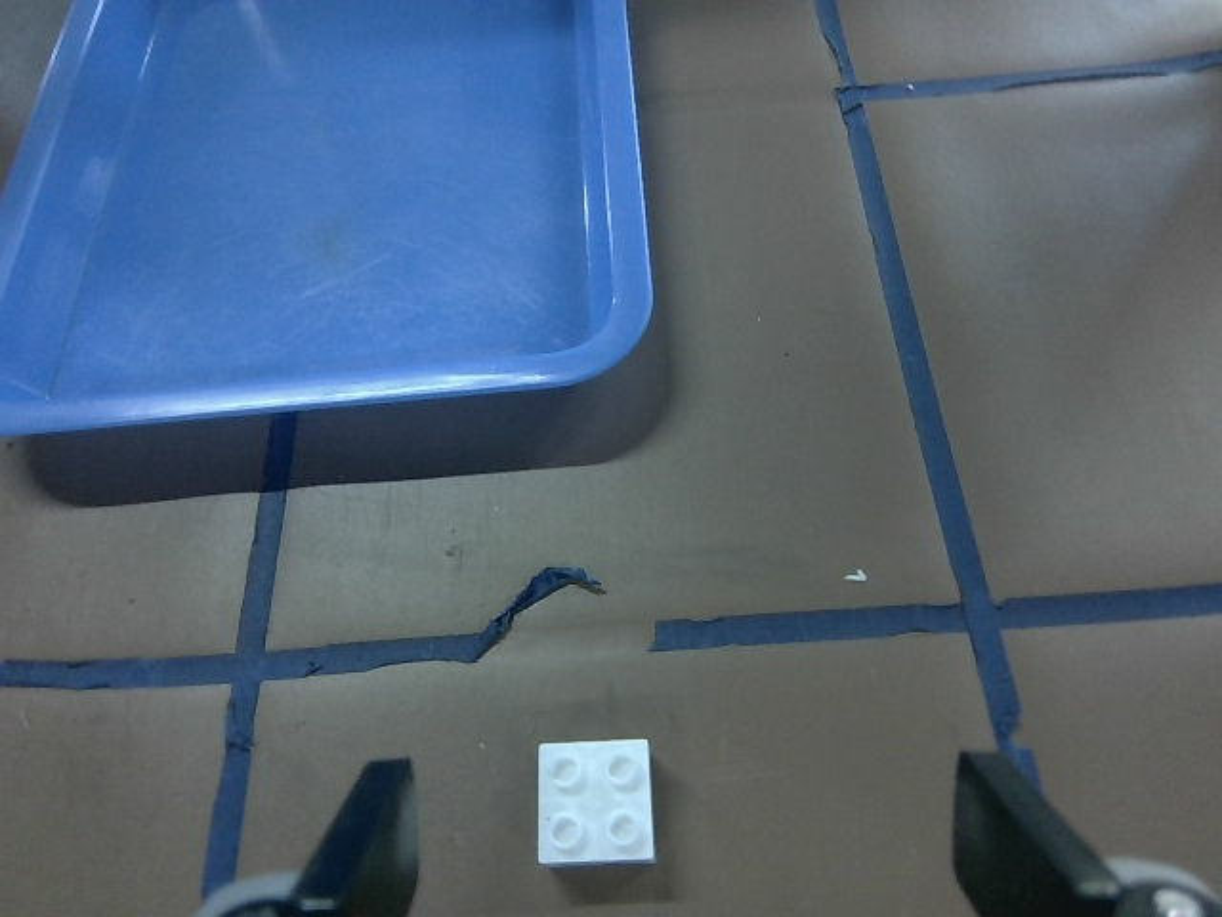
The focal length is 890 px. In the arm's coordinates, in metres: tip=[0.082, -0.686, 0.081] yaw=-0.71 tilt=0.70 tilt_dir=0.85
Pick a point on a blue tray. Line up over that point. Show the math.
Blue tray: pixel (277, 205)
Going straight down, the gripper lands at: (663, 859)
Error right in the picture: about -0.142 m
Error up in the picture: about 0.240 m
Picture right, in the arm's axes = (cos(yaw), sin(yaw)) = (cos(-0.71), sin(-0.71)) = (0.758, -0.652)
Picture up, in the arm's axes = (-sin(yaw), cos(yaw)) = (0.652, 0.758)
Move = error right * picture right + error up * picture up = -0.142 * (0.758, -0.652) + 0.240 * (0.652, 0.758) = (0.049, 0.275) m
Goal = tip + move = (0.082, -0.686) + (0.049, 0.275) = (0.131, -0.411) m
Length of the move = sqrt(0.049^2 + 0.275^2) = 0.279 m
Lined up before the move (within 0.02 m)? 0.279 >= 0.02, so no
